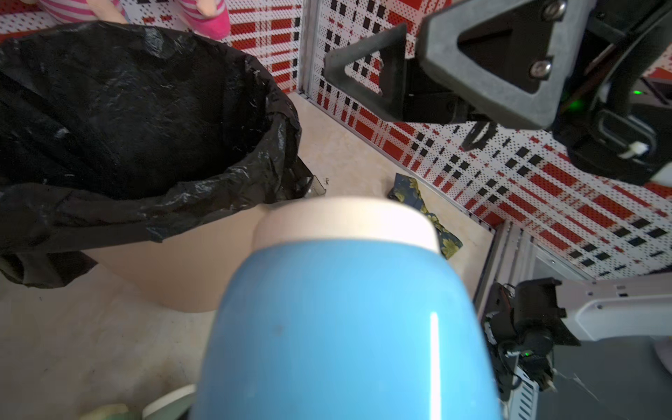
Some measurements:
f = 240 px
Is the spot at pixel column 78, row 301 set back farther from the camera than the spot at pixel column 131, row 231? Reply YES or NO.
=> YES
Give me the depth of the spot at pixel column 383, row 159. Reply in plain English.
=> About 67.6 centimetres from the camera.
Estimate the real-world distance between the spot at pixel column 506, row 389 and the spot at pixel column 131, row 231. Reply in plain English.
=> Looks like 54.6 centimetres.
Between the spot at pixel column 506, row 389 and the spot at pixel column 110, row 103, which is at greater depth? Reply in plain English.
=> It would be the spot at pixel column 506, row 389.
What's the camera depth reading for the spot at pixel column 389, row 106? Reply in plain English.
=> Maybe 19.0 centimetres.
